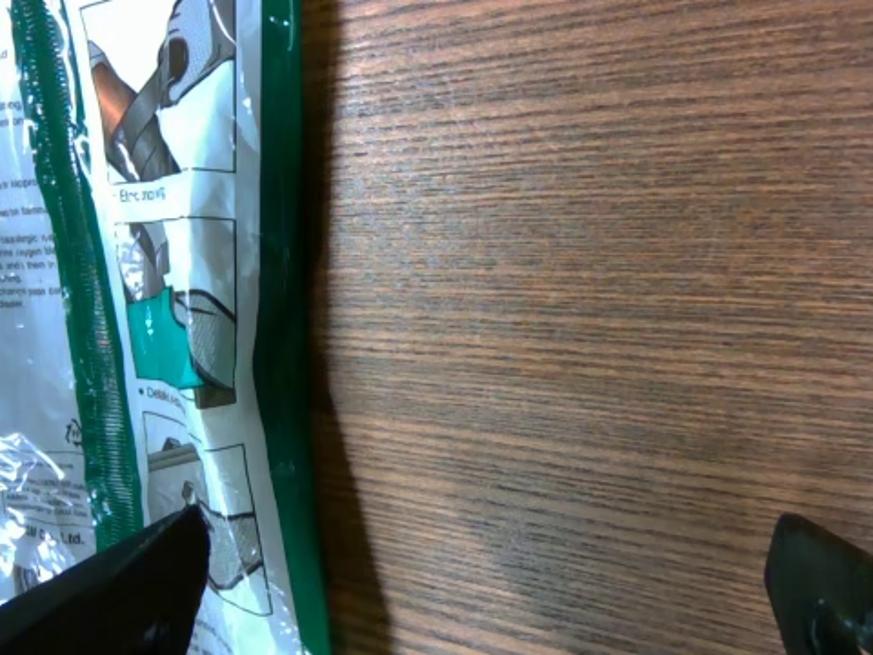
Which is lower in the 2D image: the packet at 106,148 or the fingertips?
The fingertips.
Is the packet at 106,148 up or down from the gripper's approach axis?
Up.
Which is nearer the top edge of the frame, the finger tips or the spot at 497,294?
The spot at 497,294.
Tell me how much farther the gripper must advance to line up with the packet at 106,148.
6.8cm.
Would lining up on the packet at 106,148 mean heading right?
No.
